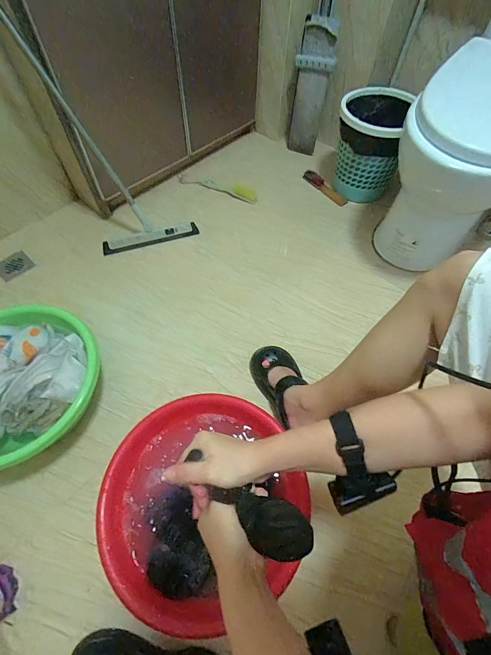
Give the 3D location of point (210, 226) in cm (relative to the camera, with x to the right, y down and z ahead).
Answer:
(-11.8, -34.1, 105.9)

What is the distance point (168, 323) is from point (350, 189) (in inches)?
30.68

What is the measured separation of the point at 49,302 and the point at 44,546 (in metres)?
0.616

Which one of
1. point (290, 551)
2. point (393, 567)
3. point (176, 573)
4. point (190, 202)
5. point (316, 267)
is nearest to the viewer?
point (290, 551)

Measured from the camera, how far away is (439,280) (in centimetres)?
44.0

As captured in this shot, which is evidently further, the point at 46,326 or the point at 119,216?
the point at 119,216

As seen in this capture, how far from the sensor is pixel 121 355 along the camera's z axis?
819mm

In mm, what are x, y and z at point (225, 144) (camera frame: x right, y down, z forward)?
(-79, -704, 1214)

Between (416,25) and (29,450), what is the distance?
5.559ft

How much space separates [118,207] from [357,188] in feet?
2.684

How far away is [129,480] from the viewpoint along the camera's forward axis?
23.48 inches

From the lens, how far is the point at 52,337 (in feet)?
2.417

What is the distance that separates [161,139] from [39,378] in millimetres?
905

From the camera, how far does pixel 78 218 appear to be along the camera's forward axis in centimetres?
105.2

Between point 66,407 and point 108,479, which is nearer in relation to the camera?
point 108,479

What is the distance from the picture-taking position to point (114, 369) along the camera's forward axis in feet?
2.626

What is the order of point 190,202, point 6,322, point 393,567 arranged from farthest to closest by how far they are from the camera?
point 190,202, point 6,322, point 393,567

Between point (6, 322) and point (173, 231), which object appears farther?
point (173, 231)

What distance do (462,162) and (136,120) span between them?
98.2cm

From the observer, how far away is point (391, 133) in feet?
2.932

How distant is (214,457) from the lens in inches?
13.96

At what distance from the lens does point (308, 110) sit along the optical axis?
118.1cm

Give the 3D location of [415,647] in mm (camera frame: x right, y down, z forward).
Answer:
(294, 551, 543)
